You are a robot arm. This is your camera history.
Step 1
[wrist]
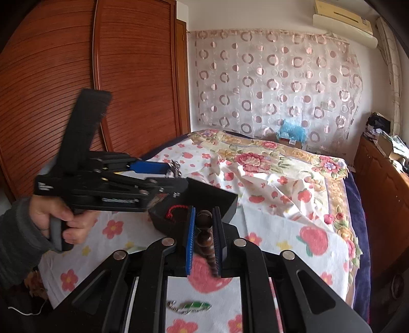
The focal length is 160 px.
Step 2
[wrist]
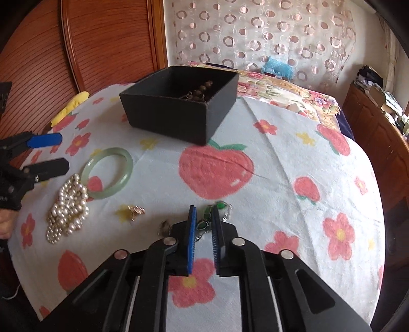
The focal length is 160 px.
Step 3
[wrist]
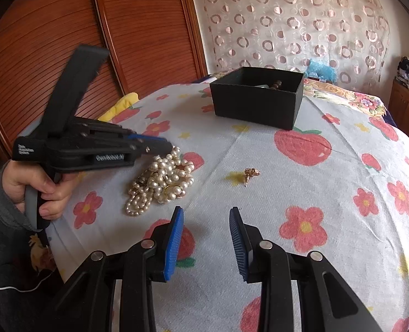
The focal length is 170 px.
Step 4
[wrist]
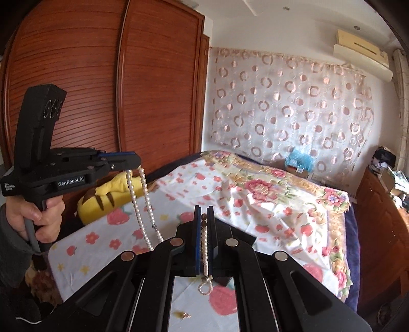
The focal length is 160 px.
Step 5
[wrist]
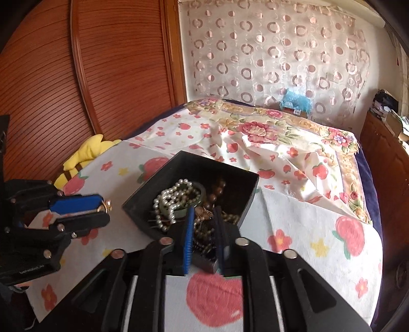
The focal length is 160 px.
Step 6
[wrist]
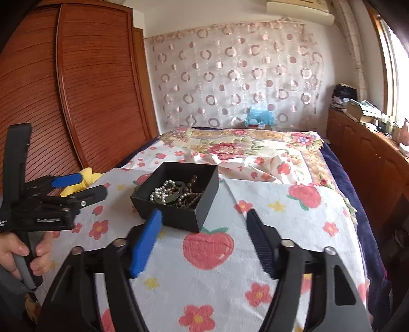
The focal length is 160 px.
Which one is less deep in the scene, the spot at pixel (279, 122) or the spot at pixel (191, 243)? spot at pixel (191, 243)
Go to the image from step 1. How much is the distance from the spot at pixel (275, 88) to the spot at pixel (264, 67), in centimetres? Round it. 30
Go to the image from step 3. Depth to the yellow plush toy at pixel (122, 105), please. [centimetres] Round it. 58
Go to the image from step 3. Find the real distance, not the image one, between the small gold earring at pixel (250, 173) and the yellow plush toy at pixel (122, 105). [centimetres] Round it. 61
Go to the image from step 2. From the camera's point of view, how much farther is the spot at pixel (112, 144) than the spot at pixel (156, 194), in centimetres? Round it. 5
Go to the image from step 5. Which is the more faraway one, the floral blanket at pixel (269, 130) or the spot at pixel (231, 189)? floral blanket at pixel (269, 130)
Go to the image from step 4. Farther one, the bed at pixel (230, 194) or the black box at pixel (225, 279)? bed
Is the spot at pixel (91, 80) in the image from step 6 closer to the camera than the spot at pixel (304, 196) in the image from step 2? no
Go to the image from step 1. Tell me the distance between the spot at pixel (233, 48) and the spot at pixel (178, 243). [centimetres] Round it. 222
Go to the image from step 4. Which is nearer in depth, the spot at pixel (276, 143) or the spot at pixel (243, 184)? spot at pixel (243, 184)
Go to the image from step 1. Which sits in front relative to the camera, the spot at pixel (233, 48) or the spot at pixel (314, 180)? spot at pixel (314, 180)
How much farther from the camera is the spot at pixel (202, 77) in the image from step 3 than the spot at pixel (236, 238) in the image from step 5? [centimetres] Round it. 122
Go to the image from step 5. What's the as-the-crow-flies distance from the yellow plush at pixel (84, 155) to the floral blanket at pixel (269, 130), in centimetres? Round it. 103
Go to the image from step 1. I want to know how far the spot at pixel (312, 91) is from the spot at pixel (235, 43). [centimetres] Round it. 113
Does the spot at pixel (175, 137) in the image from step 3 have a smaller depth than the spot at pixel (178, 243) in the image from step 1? no
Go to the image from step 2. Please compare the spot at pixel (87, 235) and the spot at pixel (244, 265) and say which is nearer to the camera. spot at pixel (244, 265)
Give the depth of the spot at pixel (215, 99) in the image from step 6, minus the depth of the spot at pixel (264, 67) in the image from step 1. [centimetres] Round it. 42
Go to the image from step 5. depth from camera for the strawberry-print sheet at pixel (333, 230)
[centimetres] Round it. 17
